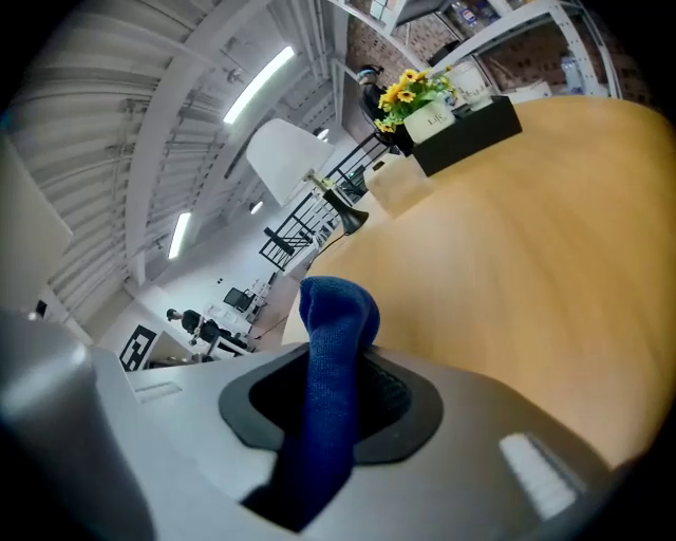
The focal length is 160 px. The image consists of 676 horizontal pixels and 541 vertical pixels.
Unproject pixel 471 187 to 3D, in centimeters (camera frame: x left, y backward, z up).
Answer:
(-22.1, -19.8, 12.7)

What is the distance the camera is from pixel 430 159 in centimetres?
29.0

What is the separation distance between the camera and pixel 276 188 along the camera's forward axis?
0.359 metres

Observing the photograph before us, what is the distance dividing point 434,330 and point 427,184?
323 mm

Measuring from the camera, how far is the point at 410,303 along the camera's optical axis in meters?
0.174

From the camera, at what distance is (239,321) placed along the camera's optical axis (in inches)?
132.62

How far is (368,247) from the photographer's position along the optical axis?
1.101 feet

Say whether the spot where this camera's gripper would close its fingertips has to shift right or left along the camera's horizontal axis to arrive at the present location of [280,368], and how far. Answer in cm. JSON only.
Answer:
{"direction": "left", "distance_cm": 2.0}

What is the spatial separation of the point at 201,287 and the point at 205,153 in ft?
9.882

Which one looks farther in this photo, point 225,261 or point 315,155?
point 225,261

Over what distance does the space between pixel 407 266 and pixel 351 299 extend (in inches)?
5.92

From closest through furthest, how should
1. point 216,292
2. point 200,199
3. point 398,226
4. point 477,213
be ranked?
point 477,213 < point 398,226 < point 200,199 < point 216,292

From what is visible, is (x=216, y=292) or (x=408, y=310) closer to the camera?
(x=408, y=310)

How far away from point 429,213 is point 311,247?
11.118 feet

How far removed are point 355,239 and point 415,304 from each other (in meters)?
0.275

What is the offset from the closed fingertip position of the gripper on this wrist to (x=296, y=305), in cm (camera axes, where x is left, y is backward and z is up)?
(9.9, -31.1, -5.6)

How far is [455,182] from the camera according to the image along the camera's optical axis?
0.237 meters

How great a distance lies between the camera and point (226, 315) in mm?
3266

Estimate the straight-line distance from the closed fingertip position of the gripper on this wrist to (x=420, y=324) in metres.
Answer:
0.104

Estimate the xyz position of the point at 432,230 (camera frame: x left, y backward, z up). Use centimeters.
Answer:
(-14.7, -21.8, 5.3)

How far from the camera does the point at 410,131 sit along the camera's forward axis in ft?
1.063

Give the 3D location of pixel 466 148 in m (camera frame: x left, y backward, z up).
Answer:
(-0.277, -0.235, 0.248)

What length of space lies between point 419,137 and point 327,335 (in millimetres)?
476

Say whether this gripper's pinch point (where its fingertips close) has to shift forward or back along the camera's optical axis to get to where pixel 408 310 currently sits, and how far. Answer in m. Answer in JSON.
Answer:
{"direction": "forward", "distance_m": 0.065}

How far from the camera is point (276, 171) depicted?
1.082 ft

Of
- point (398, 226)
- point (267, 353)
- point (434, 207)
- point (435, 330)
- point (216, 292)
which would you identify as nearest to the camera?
point (267, 353)

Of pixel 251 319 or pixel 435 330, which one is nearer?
pixel 435 330
